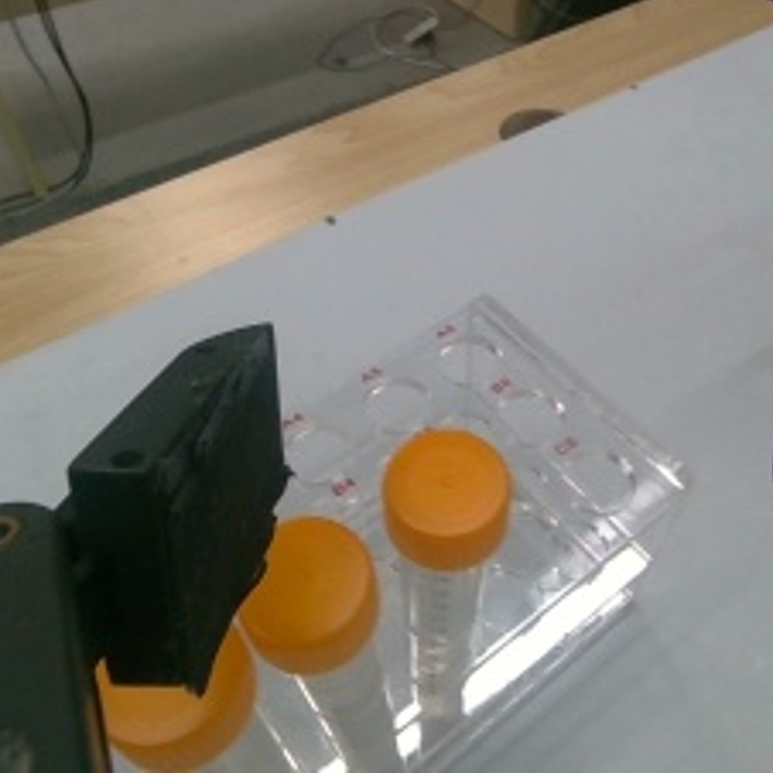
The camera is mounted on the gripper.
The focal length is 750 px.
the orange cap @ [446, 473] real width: 2 cm
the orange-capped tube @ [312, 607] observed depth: 11 cm
